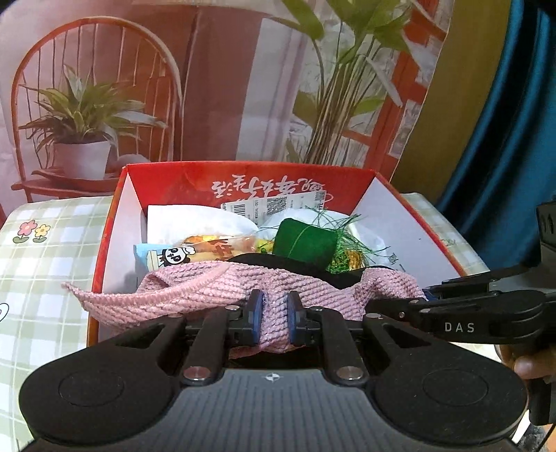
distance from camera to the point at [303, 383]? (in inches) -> Approx. 2.3 in.
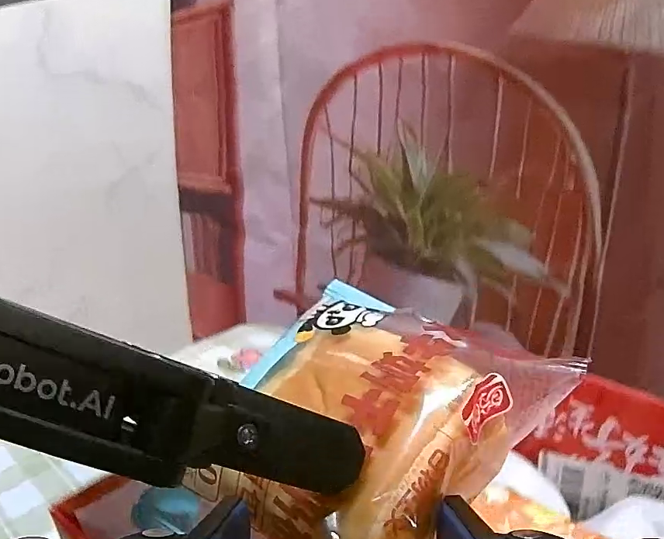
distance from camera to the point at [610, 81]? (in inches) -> Approx. 18.1 in.
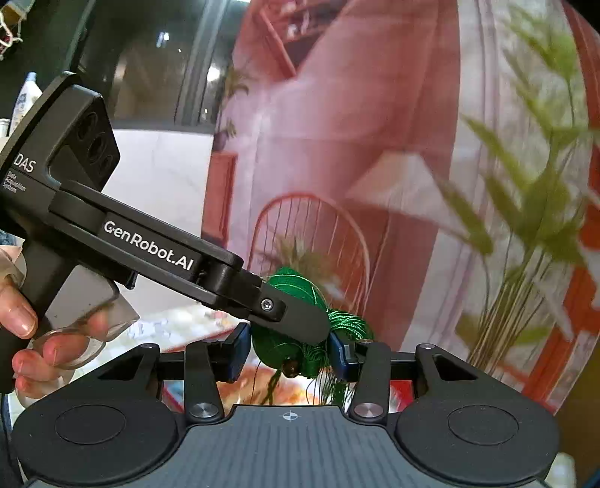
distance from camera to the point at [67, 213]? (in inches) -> Approx. 2.9 in.
